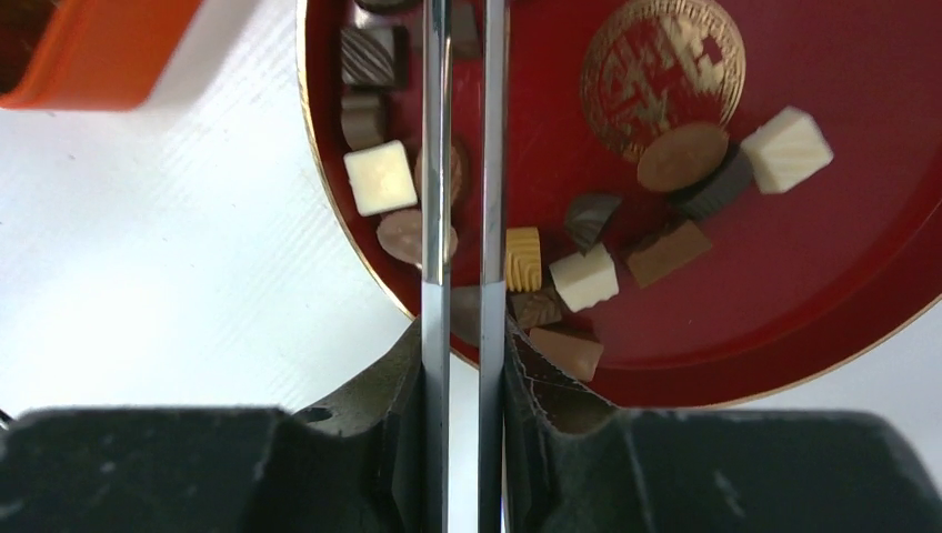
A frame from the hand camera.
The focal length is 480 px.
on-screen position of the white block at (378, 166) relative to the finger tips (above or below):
above
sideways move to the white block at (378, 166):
3.8 cm to the left
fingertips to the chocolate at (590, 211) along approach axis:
6.5 cm
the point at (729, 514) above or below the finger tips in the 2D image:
below
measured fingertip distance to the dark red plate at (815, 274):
18.8 cm
